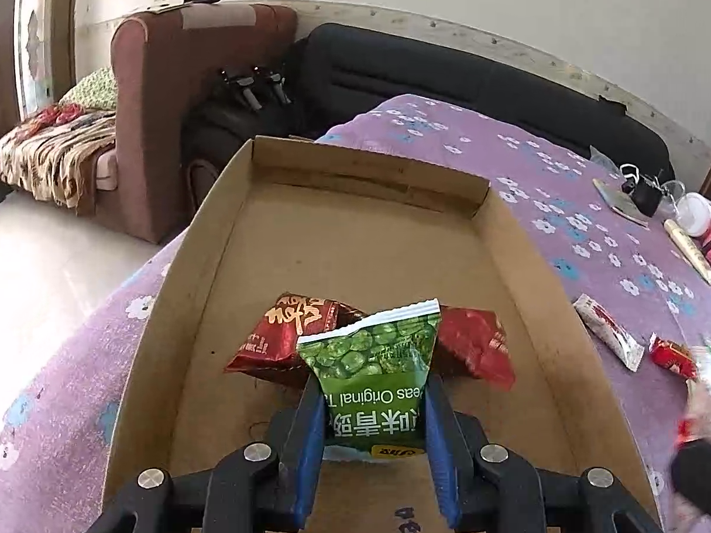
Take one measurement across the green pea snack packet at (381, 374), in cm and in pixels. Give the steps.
True size: about 4.9 cm
Opposite edges: (365, 317), (406, 455)
Size in the image = sqrt((406 - 365)^2 + (455 - 317)^2) = 144 px
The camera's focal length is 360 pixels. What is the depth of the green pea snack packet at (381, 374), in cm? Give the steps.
Distance = focal length * true size / size in the image = 360 * 4.9 / 144 = 12.3 cm
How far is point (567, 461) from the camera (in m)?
0.151
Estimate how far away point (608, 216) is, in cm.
41.0
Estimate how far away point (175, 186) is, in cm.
118.3
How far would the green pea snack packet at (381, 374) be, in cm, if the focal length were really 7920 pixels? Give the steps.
Distance = focal length * true size / size in the image = 7920 * 4.9 / 144 = 269.5 cm
